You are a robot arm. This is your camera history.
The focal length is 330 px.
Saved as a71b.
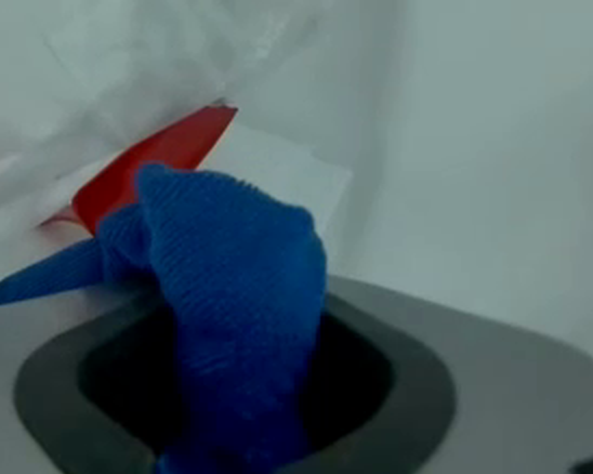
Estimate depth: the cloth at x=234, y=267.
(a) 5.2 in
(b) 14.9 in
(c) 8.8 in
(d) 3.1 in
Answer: d
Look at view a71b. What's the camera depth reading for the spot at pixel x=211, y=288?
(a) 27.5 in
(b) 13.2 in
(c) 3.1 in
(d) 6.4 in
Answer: c
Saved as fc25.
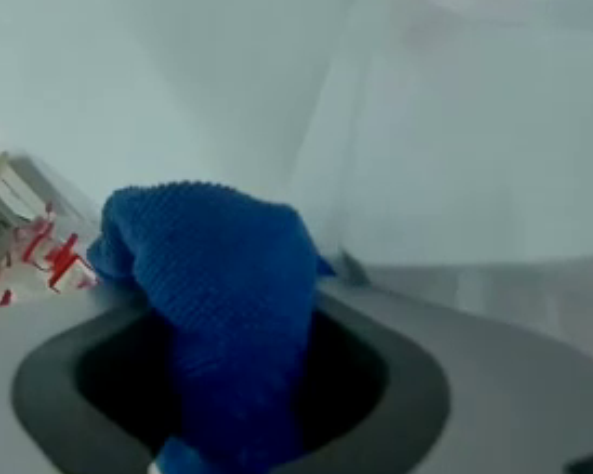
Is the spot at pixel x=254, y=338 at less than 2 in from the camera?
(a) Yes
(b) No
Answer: b
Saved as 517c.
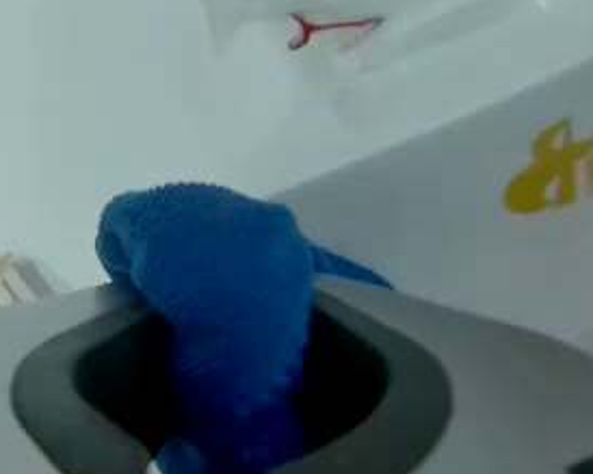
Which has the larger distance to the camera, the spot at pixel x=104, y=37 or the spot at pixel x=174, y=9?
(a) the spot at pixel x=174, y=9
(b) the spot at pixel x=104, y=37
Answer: b
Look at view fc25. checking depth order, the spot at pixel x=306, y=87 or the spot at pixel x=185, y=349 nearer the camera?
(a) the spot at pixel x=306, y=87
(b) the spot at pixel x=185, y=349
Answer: b
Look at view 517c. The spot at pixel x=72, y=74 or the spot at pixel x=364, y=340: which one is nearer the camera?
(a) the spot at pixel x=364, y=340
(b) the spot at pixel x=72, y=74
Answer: a
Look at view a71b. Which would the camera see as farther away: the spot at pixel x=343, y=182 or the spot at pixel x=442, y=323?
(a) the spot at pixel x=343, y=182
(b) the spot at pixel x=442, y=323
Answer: a
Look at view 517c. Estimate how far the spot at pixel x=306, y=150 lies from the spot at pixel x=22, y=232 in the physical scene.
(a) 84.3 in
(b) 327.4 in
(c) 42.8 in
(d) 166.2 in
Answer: c
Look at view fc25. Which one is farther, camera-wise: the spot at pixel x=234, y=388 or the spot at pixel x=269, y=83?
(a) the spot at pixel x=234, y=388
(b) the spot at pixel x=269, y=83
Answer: b
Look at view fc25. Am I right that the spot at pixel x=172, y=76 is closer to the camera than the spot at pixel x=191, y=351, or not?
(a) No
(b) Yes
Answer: a
